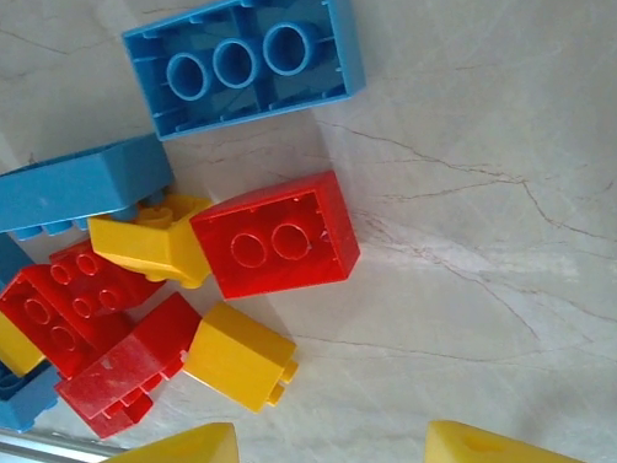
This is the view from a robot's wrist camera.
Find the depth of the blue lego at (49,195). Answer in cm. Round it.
About 16cm from the camera.
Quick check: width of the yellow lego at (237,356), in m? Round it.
Best guess: 0.04m.
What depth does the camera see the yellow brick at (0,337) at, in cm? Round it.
Approximately 24cm.
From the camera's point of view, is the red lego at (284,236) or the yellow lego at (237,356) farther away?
The yellow lego.
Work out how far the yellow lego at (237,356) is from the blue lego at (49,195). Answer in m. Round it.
Roughly 0.09m.
